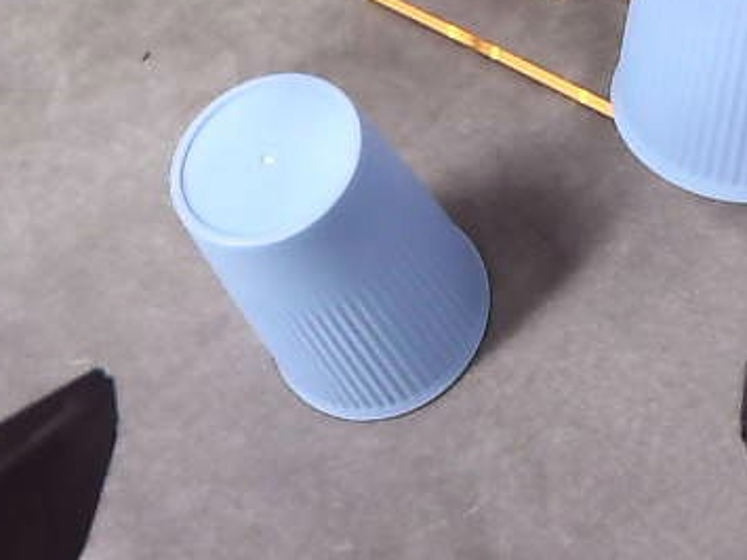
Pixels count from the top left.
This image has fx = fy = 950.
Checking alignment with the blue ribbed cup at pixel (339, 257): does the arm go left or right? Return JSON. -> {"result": "left"}
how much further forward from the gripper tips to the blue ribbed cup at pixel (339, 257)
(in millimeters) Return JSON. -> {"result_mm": 127}
